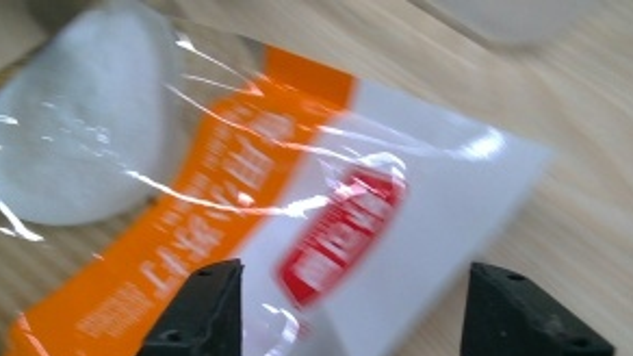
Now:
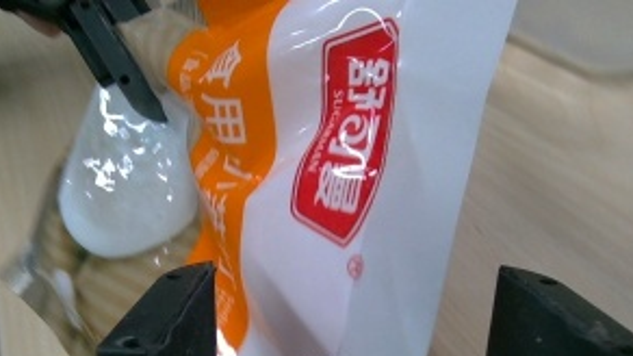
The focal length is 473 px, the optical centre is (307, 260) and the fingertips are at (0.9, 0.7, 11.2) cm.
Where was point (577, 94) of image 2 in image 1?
[479, 62]
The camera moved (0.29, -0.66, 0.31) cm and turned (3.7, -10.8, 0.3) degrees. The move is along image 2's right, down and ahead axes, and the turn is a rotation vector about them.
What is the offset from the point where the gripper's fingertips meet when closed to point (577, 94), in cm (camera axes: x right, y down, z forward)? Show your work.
Match in image 1: (479, 62)
Lens distortion: small
With the camera's turn undone = (479, 62) rotated by (-3.7, 10.8, -0.3) degrees = (581, 80)
Parallax in y = 80 - 94 = -14 px
Pixels from centre = 80 - 260 = -180 px
Depth = (focal length × move down - pixels from centre × move ahead) / parallax = (473 × (-0.66) - (-180) × 0.31) / (-14) = (-312.18 - (-55.8)) / (-14) = -256.38 / (-14) = 18.3 cm
Right of the camera ≈ 10.6 cm
Down from the camera ≈ -6.5 cm
Offset = (right, down, depth) - fingertips = (10.6, -6.5, 18.3) - (0.9, 0.7, 11.2) = (9.7, -7.2, 7.1) cm
Between the fingers? no
